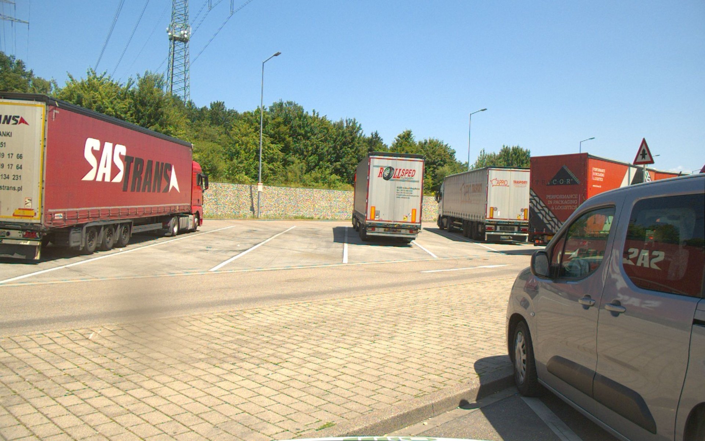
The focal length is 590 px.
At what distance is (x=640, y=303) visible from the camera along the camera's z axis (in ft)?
11.1

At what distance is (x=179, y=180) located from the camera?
2603 cm

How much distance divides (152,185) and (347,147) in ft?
131

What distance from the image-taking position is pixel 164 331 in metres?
6.82

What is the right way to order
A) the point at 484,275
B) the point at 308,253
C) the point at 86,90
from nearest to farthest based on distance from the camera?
the point at 484,275
the point at 308,253
the point at 86,90

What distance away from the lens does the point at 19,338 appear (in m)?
6.13

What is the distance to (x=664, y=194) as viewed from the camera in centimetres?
340

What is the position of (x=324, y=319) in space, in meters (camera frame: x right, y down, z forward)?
(-0.44, 1.28, 7.82)

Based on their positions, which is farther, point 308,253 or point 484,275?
point 308,253

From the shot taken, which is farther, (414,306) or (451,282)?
(451,282)

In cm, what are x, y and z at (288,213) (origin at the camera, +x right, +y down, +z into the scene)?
(-601, -28, 5072)

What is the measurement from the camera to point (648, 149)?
16.9 meters

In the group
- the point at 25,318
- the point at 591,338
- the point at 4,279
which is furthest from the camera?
the point at 4,279

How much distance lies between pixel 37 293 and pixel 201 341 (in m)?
5.92

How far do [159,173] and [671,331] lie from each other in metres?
22.4

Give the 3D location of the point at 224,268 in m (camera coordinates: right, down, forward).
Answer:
(-3.64, 1.34, 16.14)

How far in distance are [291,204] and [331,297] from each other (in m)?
41.0

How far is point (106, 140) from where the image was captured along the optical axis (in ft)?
59.5

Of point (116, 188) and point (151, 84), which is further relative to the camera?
point (151, 84)

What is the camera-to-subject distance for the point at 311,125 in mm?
57790

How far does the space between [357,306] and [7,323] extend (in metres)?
4.70

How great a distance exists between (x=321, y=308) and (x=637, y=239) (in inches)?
224

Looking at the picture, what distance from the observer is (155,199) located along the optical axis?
22.9m
